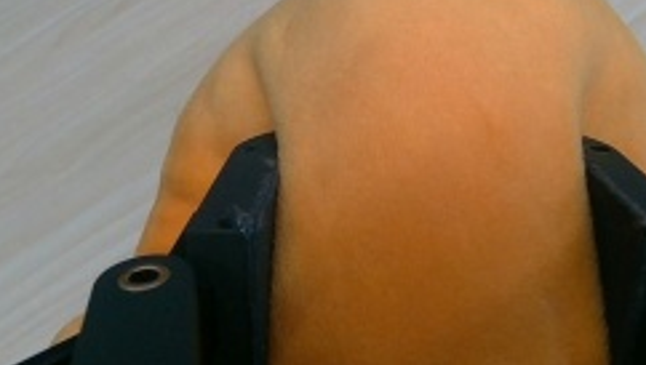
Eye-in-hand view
Operator: Depth to pixel (473, 241), please. Report lengths in mm.
Robot: 81
Operator: What is the distance between the camera and pixel (511, 347)? Report lengths in mm.
Robot: 80
Operator: What's the distance from my viewpoint to pixel (78, 163)? Report lengths in mm.
Robot: 261
Operator: Estimate depth: pixel (262, 299). Report lengths in mm.
Robot: 81
